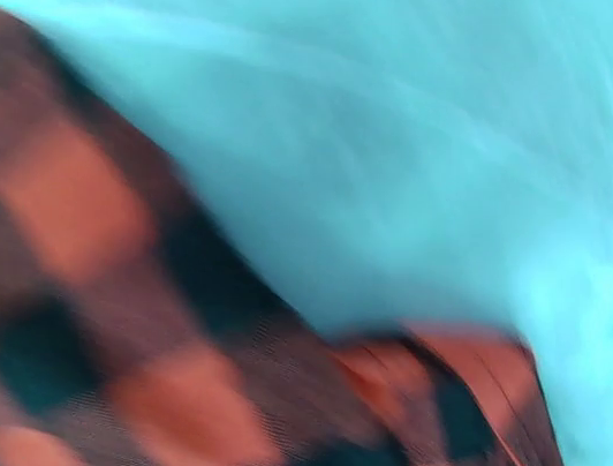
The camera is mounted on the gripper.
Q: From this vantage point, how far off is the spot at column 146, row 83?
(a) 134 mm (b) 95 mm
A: (a) 134 mm
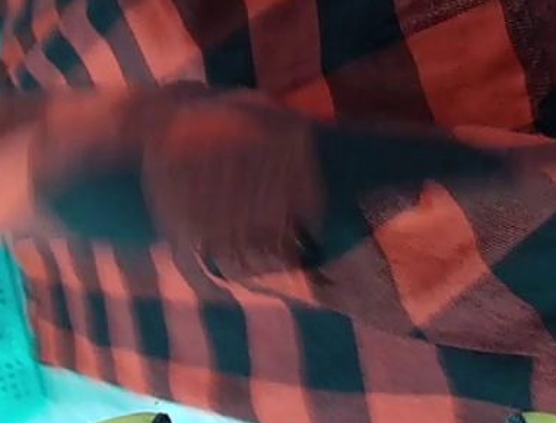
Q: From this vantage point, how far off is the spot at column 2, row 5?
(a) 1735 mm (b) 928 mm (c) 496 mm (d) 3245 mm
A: (c) 496 mm
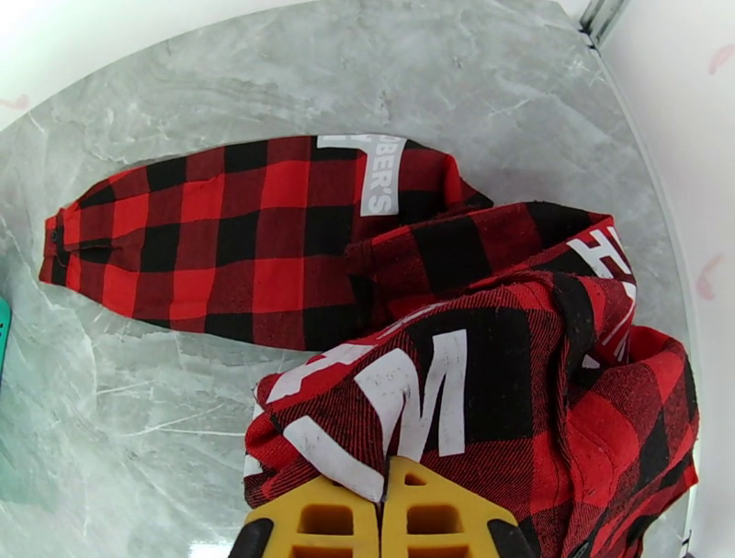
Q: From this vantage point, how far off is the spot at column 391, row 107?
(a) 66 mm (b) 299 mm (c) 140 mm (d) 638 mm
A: (b) 299 mm
